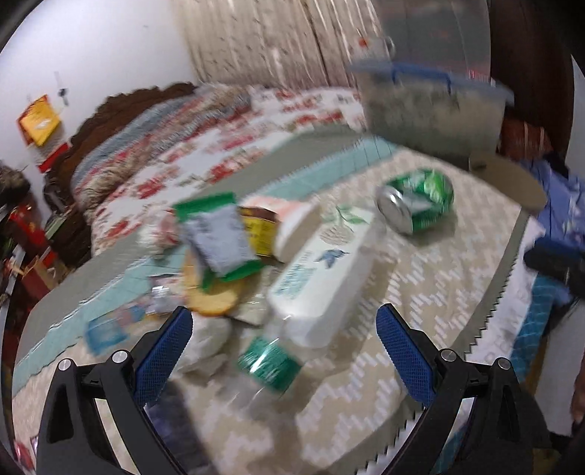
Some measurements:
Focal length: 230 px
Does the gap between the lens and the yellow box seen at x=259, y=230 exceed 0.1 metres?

yes

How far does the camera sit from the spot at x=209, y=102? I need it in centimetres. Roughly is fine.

about 134 centimetres

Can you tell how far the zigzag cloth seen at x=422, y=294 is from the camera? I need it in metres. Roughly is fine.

about 0.20 metres

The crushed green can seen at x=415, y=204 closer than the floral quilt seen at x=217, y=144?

yes

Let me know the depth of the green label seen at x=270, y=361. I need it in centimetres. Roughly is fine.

about 13 centimetres

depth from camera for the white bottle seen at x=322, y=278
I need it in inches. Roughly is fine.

about 6 inches

